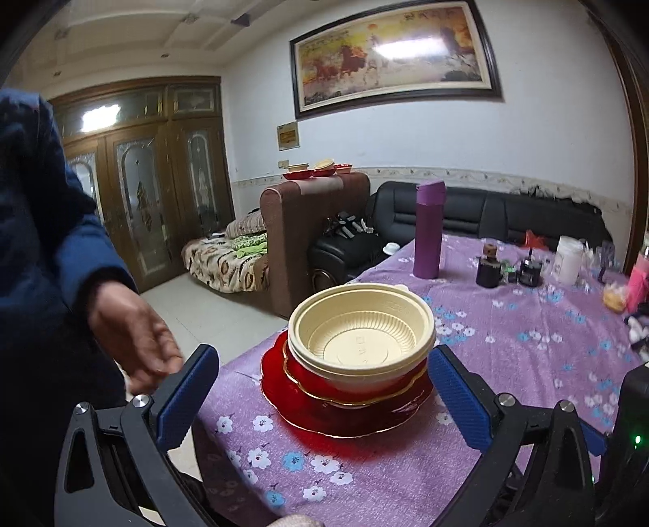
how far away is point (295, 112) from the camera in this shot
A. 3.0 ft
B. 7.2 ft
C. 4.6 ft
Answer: B.
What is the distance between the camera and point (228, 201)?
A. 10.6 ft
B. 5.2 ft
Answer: A.
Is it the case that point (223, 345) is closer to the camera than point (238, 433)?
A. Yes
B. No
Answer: B.
